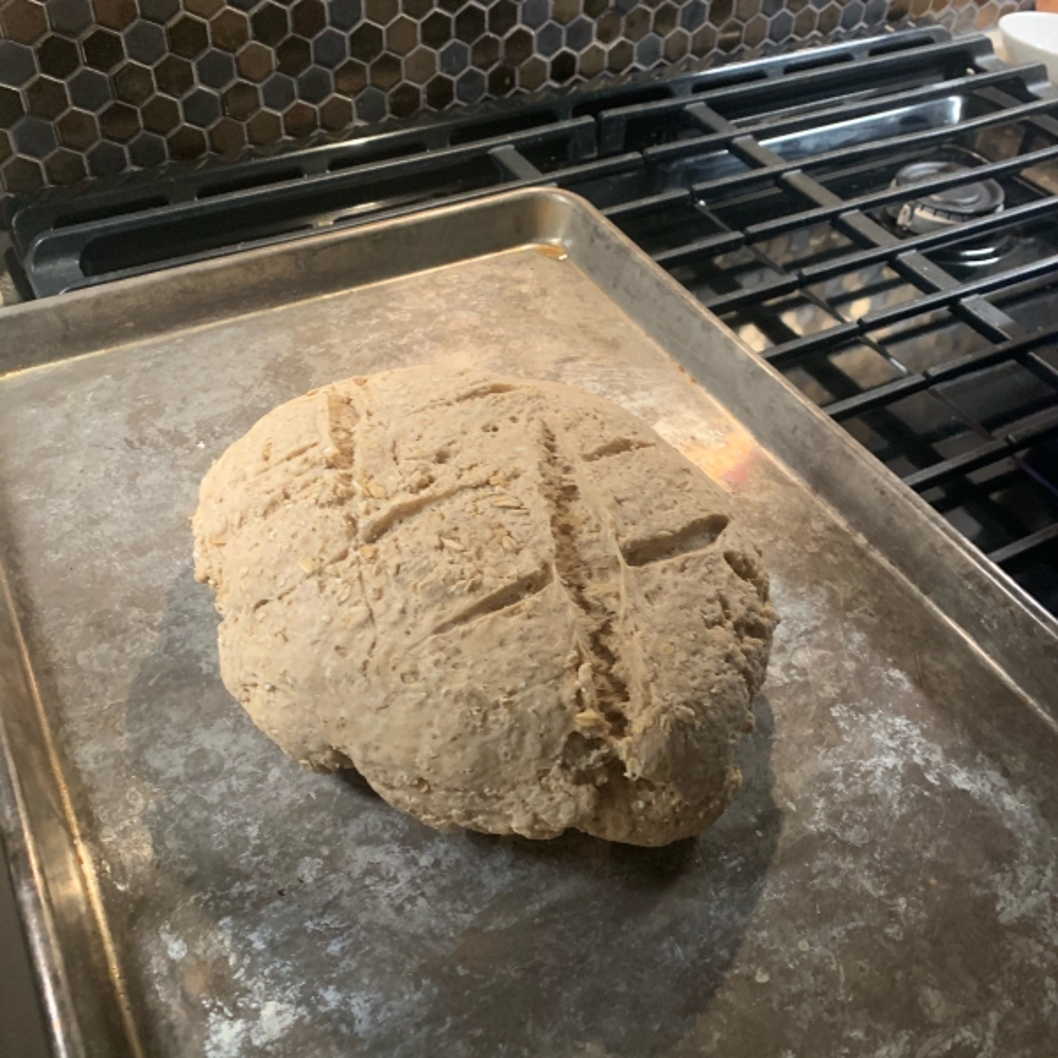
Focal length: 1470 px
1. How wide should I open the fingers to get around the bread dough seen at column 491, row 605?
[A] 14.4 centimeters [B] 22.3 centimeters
B
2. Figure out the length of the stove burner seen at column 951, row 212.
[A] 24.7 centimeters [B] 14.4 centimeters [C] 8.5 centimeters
C
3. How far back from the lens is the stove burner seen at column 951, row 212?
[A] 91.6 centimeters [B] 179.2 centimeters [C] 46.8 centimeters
A
